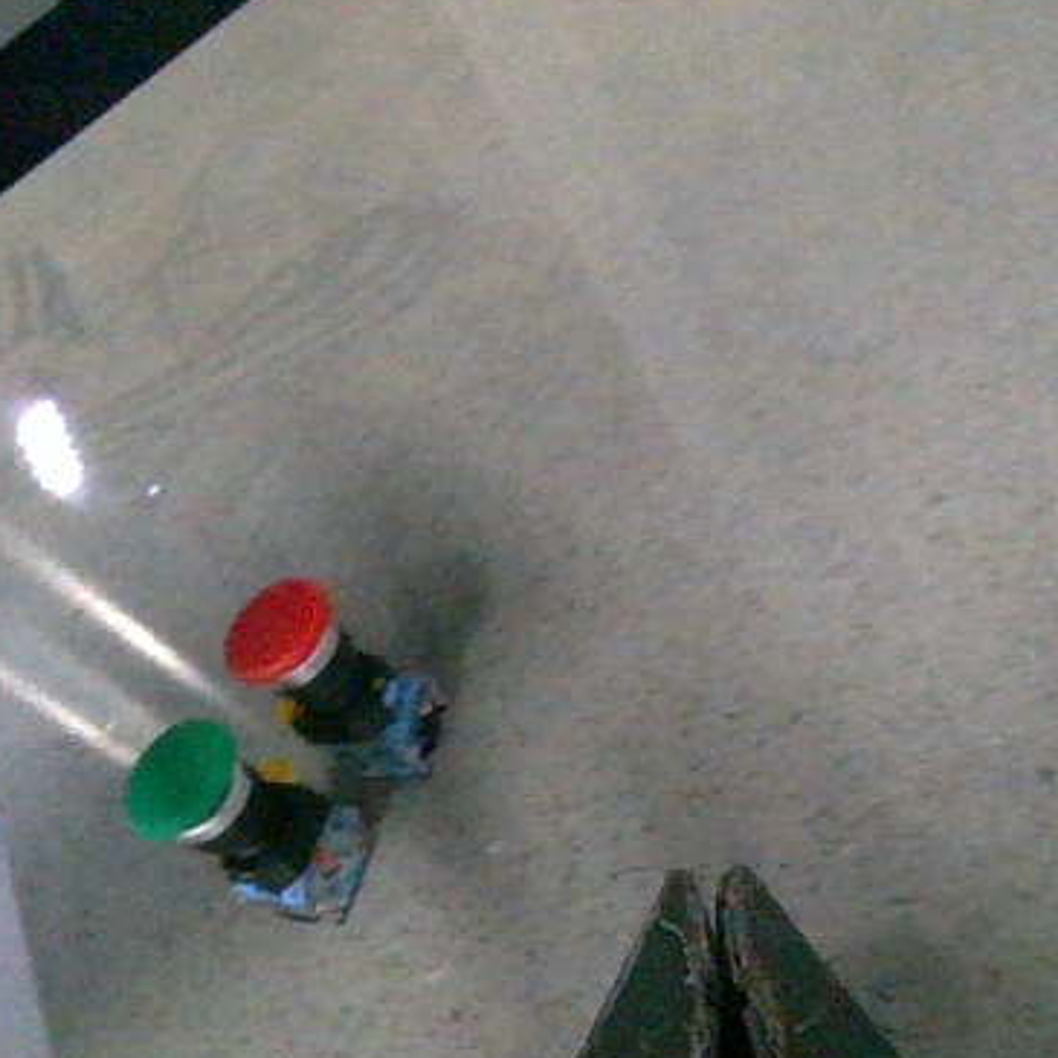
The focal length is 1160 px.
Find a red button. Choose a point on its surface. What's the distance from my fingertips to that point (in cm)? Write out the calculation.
Where the fingertips would meet: pixel (709, 904), depth ≈ 10.0 cm
Red button: pixel (279, 630), depth ≈ 36.0 cm
Ahead = object depth - fingertip depth = 36.0 - 10.0 = 26.0 cm
Right of the fingertips ≈ -11.3 cm
Down from the fingertips ≈ -2.7 cm
Distance = sqrt(ahead^2 + right^2 + down^2) = sqrt(26.0^2 + (-11.3)^2 + (-2.7)^2) = 28.5 cm
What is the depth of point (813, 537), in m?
0.380
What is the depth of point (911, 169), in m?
0.465
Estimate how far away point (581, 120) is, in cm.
59.6
